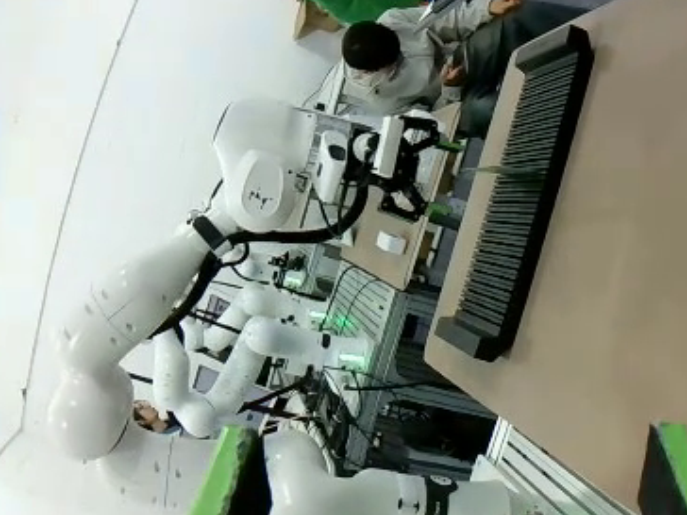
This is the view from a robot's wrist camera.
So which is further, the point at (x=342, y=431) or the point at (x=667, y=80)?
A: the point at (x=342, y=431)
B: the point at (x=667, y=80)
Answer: A
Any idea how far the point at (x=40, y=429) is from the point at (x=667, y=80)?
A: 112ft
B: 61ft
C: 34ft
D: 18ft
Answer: D
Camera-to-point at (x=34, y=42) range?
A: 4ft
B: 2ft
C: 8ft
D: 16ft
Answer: D
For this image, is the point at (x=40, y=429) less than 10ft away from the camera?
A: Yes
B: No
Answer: B
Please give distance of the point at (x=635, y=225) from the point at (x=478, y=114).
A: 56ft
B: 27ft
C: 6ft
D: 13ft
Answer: C
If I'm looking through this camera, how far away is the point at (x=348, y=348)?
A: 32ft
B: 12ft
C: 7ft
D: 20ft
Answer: C
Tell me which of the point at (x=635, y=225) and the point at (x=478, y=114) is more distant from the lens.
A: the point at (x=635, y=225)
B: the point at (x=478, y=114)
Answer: B
